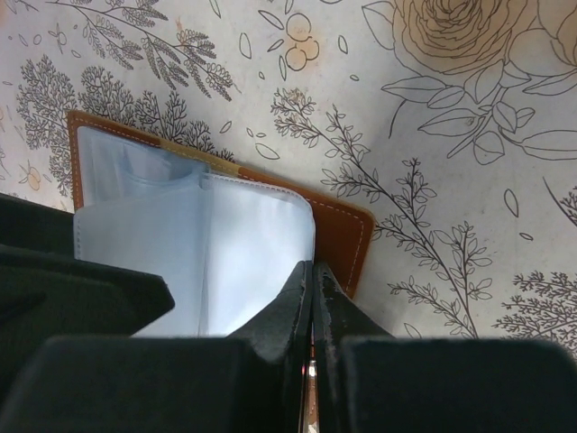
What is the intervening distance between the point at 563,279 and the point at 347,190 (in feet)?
0.24

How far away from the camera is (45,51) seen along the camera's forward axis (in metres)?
0.20

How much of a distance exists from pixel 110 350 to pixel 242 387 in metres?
0.01

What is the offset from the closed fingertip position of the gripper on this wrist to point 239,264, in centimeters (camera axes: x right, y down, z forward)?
(-3.0, 0.1, 2.0)

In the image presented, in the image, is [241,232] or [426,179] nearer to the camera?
[426,179]

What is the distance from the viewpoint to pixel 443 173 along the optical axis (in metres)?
0.12

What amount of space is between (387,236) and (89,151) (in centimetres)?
15.0

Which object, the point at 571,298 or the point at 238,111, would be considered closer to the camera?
the point at 571,298

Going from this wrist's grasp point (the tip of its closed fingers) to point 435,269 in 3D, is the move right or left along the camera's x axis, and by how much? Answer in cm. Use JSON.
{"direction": "right", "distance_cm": 4.1}

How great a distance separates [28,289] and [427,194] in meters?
0.12

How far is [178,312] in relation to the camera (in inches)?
7.50

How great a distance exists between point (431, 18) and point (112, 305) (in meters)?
0.13

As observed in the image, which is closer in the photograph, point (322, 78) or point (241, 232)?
point (322, 78)

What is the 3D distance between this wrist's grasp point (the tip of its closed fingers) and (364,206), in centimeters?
3.2

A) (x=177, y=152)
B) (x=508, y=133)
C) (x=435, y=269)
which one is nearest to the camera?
(x=508, y=133)

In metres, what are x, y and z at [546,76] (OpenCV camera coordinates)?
(0.069, -0.038, 0.099)

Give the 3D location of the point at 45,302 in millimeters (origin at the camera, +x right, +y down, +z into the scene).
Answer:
(-66, 24, 111)

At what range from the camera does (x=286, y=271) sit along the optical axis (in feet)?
0.52

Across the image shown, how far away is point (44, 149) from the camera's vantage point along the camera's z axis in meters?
0.23

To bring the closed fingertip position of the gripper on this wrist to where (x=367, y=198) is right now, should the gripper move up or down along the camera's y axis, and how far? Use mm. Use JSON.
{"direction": "up", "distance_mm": 26}

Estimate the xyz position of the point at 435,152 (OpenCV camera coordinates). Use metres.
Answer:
(0.046, -0.020, 0.120)

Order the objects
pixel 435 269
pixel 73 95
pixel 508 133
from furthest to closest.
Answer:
1. pixel 73 95
2. pixel 435 269
3. pixel 508 133

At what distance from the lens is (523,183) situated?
0.11 metres

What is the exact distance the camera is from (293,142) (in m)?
0.14

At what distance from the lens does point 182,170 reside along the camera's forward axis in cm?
17.1

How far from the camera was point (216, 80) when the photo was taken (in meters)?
0.15

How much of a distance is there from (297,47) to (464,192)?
0.07 metres
